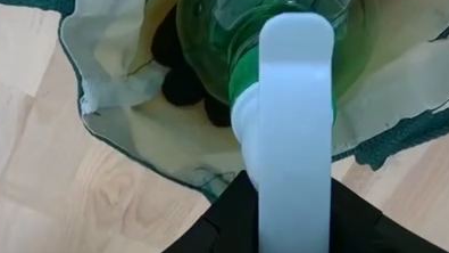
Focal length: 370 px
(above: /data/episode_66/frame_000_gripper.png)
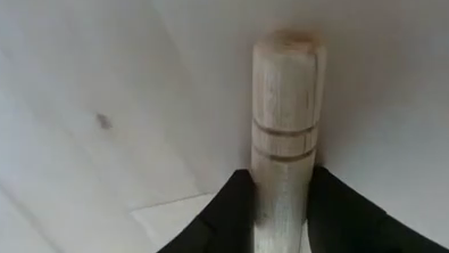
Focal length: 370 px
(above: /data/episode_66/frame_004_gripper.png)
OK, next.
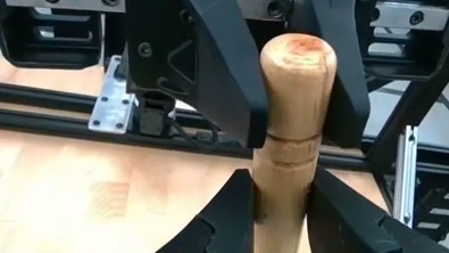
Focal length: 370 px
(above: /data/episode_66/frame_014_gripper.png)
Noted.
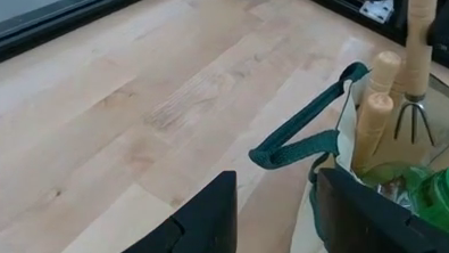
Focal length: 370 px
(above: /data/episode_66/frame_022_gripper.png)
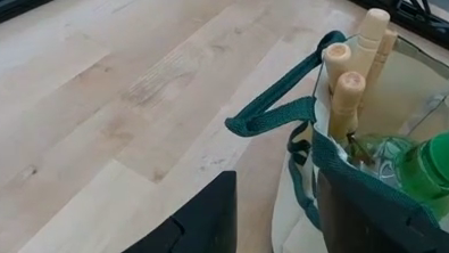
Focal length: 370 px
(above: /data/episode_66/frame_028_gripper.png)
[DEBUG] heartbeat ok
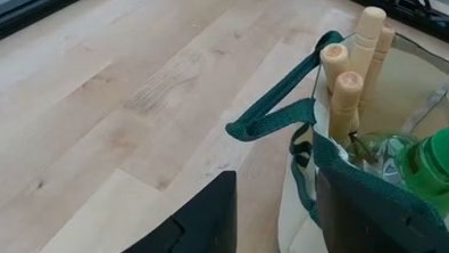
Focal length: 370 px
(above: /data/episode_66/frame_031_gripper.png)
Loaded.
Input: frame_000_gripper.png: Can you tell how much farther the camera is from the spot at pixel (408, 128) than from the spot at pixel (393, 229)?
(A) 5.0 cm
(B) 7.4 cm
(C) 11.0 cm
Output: A
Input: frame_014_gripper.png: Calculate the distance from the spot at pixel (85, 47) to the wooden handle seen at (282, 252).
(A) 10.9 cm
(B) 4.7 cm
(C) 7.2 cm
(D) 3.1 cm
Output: A
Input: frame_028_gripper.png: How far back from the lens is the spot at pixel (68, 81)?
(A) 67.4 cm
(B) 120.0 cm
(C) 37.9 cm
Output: C
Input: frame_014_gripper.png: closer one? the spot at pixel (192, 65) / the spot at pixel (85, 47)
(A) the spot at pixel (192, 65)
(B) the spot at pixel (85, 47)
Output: A
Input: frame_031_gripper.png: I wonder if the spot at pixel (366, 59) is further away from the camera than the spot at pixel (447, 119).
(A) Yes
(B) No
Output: B
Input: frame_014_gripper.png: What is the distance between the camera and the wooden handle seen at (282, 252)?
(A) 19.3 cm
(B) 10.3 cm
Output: B
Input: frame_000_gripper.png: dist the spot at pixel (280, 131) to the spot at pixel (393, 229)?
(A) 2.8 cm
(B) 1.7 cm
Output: A
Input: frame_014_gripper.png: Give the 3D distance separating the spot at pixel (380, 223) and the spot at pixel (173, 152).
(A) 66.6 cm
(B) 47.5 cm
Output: B
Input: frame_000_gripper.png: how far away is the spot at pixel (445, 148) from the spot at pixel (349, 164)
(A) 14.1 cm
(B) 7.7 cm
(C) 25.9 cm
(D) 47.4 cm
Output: B
